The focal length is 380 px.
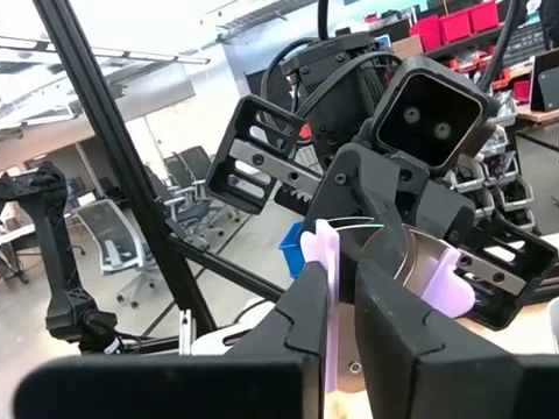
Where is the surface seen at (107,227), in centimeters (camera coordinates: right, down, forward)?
(-149.9, 15.9, 337.7)

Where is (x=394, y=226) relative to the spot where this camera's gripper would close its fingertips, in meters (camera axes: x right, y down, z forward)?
(0.027, -0.013, 0.034)

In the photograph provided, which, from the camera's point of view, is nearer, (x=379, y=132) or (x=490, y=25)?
(x=379, y=132)

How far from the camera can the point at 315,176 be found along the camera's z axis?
198 millimetres

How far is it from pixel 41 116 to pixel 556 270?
5513 millimetres

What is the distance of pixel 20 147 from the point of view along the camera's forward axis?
478.6cm

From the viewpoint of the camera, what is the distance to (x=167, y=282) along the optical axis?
0.617 meters

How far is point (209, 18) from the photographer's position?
446.3 centimetres

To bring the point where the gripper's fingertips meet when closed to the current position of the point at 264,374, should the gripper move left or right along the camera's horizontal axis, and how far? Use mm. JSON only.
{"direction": "left", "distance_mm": 18}

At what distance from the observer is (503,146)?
6.325 feet

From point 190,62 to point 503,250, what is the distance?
505.4 centimetres

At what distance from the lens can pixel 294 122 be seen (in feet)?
0.643

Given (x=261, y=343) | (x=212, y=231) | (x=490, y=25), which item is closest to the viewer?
(x=261, y=343)

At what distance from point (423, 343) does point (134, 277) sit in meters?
3.944

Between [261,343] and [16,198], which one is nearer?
[261,343]

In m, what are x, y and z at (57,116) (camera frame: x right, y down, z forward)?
(-2.710, -1.134, 4.746)

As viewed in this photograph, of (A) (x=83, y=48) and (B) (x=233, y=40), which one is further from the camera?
(B) (x=233, y=40)

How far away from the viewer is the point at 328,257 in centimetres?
11.0

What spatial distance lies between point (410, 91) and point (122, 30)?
495.4 centimetres

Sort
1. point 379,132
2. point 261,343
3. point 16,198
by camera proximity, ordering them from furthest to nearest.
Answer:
1. point 16,198
2. point 379,132
3. point 261,343

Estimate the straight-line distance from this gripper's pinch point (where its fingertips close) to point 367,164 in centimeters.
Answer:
8.7

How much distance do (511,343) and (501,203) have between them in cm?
181.2

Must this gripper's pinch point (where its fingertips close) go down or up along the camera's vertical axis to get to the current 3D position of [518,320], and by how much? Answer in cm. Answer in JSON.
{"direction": "down", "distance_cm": 13.0}

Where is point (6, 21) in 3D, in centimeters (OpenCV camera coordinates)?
(-227.3, -157.0, 325.7)

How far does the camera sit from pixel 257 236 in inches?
150.46

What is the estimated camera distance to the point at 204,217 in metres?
4.513

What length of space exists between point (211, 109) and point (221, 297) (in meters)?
2.750
